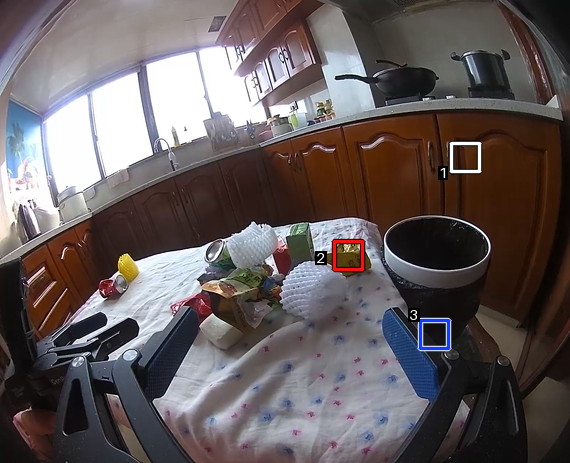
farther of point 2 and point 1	point 1
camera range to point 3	11 inches
